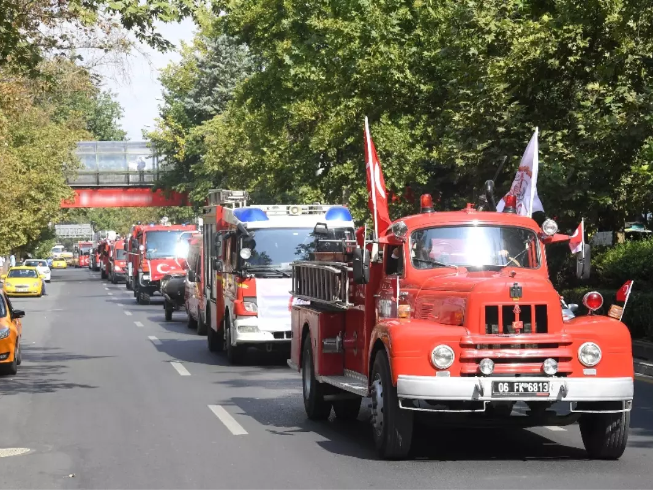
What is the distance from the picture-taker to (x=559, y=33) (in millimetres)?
22415

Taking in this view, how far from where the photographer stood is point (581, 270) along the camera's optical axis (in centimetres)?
1143

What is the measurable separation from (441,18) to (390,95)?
8.21 ft

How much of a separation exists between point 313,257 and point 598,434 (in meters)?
5.44

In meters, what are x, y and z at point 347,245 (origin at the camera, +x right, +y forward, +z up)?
(0.23, 13.59, -0.01)

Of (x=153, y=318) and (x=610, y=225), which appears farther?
(x=153, y=318)

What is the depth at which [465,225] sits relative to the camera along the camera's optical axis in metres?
11.5

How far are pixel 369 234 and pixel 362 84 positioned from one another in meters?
21.7

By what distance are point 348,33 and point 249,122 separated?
1451 cm

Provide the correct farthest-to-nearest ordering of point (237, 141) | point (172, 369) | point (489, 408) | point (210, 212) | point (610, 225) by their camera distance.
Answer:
point (237, 141) → point (610, 225) → point (210, 212) → point (172, 369) → point (489, 408)

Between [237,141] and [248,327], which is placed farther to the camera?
[237,141]

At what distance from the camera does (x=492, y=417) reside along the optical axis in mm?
10667

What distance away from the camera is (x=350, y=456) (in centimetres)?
1098

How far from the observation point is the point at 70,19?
20335 mm

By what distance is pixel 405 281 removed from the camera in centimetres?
1149

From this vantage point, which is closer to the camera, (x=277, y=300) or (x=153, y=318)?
(x=277, y=300)

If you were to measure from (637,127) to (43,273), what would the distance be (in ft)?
200

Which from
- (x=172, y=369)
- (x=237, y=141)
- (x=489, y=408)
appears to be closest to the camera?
(x=489, y=408)

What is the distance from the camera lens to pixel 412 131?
115 ft

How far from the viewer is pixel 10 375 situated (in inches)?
791

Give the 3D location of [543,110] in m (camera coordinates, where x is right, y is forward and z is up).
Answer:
(4.39, 25.31, 2.71)

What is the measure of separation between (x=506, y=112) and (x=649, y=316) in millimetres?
6032

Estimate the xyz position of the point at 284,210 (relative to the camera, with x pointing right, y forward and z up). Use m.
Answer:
(-0.73, 21.87, 0.60)
